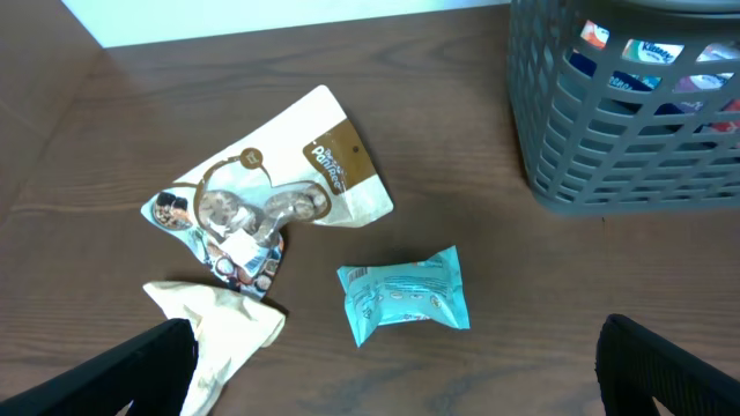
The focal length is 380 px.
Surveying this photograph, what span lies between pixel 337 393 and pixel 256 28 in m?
0.59

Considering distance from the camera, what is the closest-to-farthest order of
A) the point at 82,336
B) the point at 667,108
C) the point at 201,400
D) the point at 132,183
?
1. the point at 667,108
2. the point at 201,400
3. the point at 82,336
4. the point at 132,183

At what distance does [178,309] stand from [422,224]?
0.26m

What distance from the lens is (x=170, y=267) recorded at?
444 mm

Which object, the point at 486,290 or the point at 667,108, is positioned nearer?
the point at 667,108

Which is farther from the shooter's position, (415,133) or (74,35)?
(74,35)

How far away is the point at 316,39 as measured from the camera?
1.995 feet

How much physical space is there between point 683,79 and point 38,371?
2.075ft

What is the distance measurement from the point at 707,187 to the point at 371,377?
35.6cm

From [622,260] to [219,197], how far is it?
415 millimetres

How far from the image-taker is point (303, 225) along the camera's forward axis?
1.454 ft

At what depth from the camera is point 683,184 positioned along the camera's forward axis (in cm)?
33.1

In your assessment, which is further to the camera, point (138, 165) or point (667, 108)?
point (138, 165)

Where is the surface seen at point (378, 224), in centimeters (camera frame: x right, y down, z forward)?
(0.7, 1.9, 43.0)

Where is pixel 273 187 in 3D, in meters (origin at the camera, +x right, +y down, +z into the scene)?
(-0.109, -0.023, 0.412)

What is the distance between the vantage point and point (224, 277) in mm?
395

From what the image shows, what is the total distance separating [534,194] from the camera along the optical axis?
411 mm

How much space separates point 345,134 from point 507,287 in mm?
233

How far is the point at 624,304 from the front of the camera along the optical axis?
351 mm

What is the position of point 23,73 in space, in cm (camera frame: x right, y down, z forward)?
(-52.7, -20.4, 56.2)

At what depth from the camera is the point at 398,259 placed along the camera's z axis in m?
0.41

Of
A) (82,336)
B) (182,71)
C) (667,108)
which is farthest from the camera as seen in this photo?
(182,71)

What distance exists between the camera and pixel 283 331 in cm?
38.8
